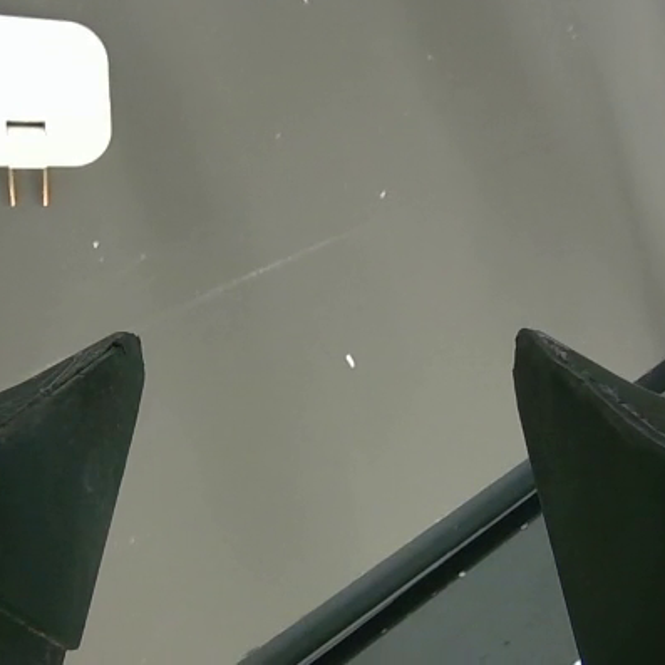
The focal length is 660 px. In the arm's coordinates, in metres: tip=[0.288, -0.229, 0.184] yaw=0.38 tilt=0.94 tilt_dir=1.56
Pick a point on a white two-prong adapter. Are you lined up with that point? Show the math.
White two-prong adapter: pixel (19, 96)
Going straight down, the gripper lands at: (159, 296)
Offset right in the picture ≈ -0.058 m
Offset up in the picture ≈ 0.081 m
Picture right, in the arm's axes = (cos(yaw), sin(yaw)) = (cos(0.38), sin(0.38)) = (0.929, 0.371)
Picture up, in the arm's axes = (-sin(yaw), cos(yaw)) = (-0.371, 0.929)
Move = offset right * picture right + offset up * picture up = -0.058 * (0.929, 0.371) + 0.081 * (-0.371, 0.929) = (-0.084, 0.054) m
New position = tip + move = (0.288, -0.229) + (-0.084, 0.054) = (0.204, -0.175) m
Distance to move = sqrt((-0.084)^2 + 0.054^2) = 0.100 m
Lined up (within 0.02 m)? 0.100 >= 0.02, so no
